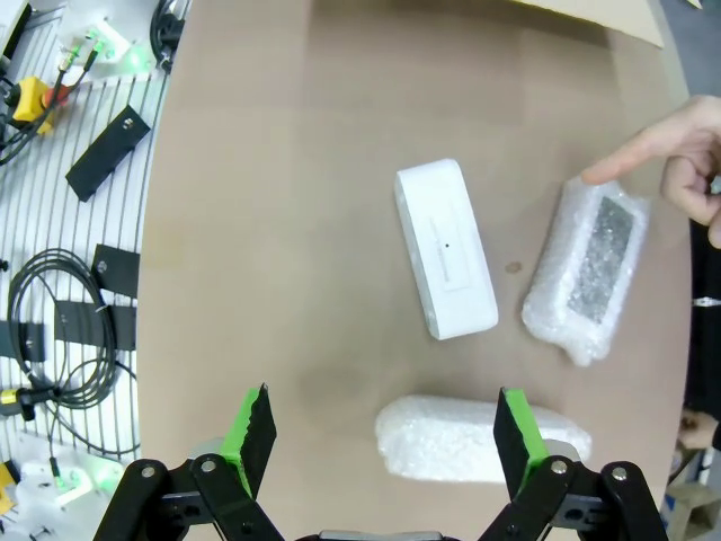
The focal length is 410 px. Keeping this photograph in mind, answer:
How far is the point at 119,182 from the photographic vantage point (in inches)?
20.16

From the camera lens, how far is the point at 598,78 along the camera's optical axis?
377mm

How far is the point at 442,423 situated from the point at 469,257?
12.2 centimetres

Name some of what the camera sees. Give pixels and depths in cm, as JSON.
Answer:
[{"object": "table", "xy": [69, 283], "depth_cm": 49.2}, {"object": "bare white unwrapped clock", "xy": [445, 249], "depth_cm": 29.2}]

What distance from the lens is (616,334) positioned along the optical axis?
1.184ft

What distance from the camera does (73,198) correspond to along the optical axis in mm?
507

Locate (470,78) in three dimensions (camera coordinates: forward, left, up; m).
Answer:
(0.374, -0.111, 0.205)

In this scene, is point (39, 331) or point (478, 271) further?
point (39, 331)

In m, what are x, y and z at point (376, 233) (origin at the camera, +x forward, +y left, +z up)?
(0.364, -0.013, 0.040)

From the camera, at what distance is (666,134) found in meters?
0.214

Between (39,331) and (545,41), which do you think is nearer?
(545,41)

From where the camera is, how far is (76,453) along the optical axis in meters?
0.478

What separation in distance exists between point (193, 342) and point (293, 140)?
211 mm

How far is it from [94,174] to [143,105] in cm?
12.6

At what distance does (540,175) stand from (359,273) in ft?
0.664

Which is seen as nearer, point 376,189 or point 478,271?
point 478,271

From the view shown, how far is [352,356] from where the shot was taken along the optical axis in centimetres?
35.7

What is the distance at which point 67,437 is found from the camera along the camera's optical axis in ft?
1.586
